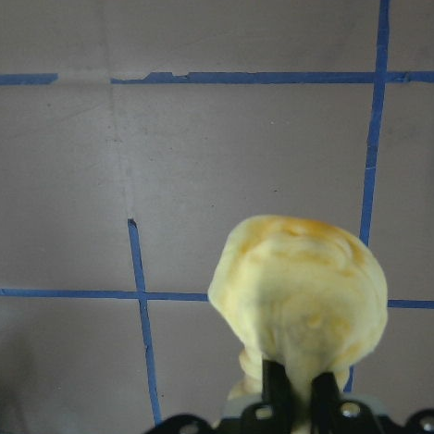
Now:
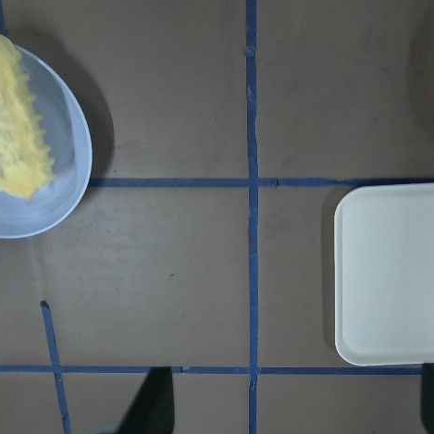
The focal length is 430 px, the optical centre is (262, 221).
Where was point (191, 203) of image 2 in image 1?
[303, 103]
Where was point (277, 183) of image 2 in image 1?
[408, 79]
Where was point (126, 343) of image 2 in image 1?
hidden
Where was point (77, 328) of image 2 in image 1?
[166, 250]
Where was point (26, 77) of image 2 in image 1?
out of view
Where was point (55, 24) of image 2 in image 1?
out of view
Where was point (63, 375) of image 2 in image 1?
[148, 302]
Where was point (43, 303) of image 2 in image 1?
[130, 221]
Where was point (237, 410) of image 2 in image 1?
hidden
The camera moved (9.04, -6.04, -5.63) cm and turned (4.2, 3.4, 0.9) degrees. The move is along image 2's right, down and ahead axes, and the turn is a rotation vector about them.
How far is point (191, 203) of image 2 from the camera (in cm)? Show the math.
In image 1: (303, 103)
Lens distortion: small
Without the rotation = (303, 103) rotated by (-4.2, -3.4, -0.9) degrees = (275, 136)
Parallax in x = 275 - 191 = 84 px
Pixels from centre = 275 - 262 = 13 px
Depth = (focal length · move right - pixels from centre · move ahead) / parallax = (430 · 9.04 - 13 · (-5.63)) / 84 = (3887.2 - (-73.19)) / 84 = 3960.39 / 84 = 47.1 cm
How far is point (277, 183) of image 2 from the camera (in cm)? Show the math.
In image 1: (408, 79)
Lens distortion: small
Without the rotation = (408, 79) rotated by (-4.2, -3.4, -0.9) degrees = (375, 113)
Parallax in x = 375 - 277 = 98 px
Pixels from centre = 375 - 262 = 113 px
Depth = (focal length · move right - pixels from centre · move ahead) / parallax = (430 · 9.04 - 113 · (-5.63)) / 98 = (3887.2 - (-636.19)) / 98 = 4523.39 / 98 = 46.2 cm
